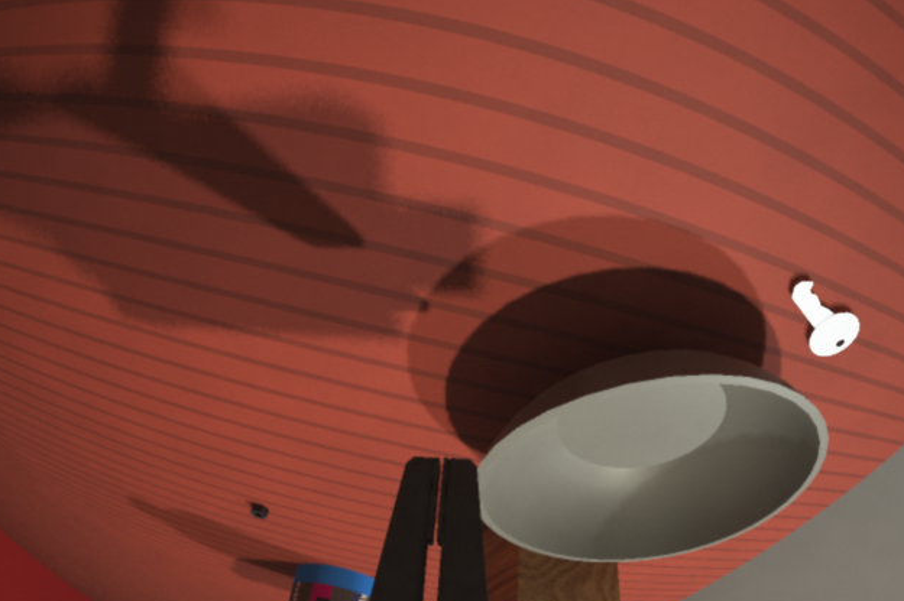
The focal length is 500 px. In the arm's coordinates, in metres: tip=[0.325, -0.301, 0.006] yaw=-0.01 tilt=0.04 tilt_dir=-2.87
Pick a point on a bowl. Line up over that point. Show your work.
Bowl: at (650, 458)
Going straight down, the gripper lands at: (461, 324)
Offset right in the image ≈ 0.074 m
Offset up in the image ≈ -0.062 m
Image right, in the arm's axes = (cos(yaw), sin(yaw)) = (cos(-0.01), sin(-0.01)) = (1.000, -0.010)
Image up, in the arm's axes = (-sin(yaw), cos(yaw)) = (0.010, 1.000)
Move = offset right * image right + offset up * image up = 0.074 * (1.000, -0.010) + (-0.062) * (0.010, 1.000) = (0.073, -0.063) m
New position = tip + move = (0.325, -0.301) + (0.073, -0.063) = (0.398, -0.364) m
Length of the move = sqrt(0.073^2 + (-0.063)^2) = 0.096 m
Lined up to begin with (within 0.02 m)? 0.096 >= 0.02, so no
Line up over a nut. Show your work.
Nut: at (259, 510)
Going straight down, the gripper lands at: (461, 324)
Offset right in the image ≈ -0.118 m
Offset up in the image ≈ -0.146 m
Image right, in the arm's axes = (cos(yaw), sin(yaw)) = (cos(-0.01), sin(-0.01)) = (1.000, -0.010)
Image up, in the arm's axes = (-sin(yaw), cos(yaw)) = (0.010, 1.000)
Move = offset right * image right + offset up * image up = -0.118 * (1.000, -0.010) + (-0.146) * (0.010, 1.000) = (-0.119, -0.145) m
New position = tip + move = (0.325, -0.301) + (-0.119, -0.145) = (0.206, -0.446) m
Length of the move = sqrt((-0.119)^2 + (-0.145)^2) = 0.188 m
Lined up to begin with (within 0.02 m)? 0.188 >= 0.02, so no
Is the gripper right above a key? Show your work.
Key: at (825, 321)
Going straight down, the gripper lands at: (461, 324)
Offset right in the image ≈ 0.116 m
Offset up in the image ≈ 0.013 m
Image right, in the arm's axes = (cos(yaw), sin(yaw)) = (cos(-0.01), sin(-0.01)) = (1.000, -0.010)
Image up, in the arm's axes = (-sin(yaw), cos(yaw)) = (0.010, 1.000)
Move = offset right * image right + offset up * image up = 0.116 * (1.000, -0.010) + 0.013 * (0.010, 1.000) = (0.116, 0.012) m
New position = tip + move = (0.325, -0.301) + (0.116, 0.012) = (0.441, -0.289) m
Length of the move = sqrt(0.116^2 + 0.012^2) = 0.117 m
Lined up (within 0.02 m)? 0.117 >= 0.02, so no
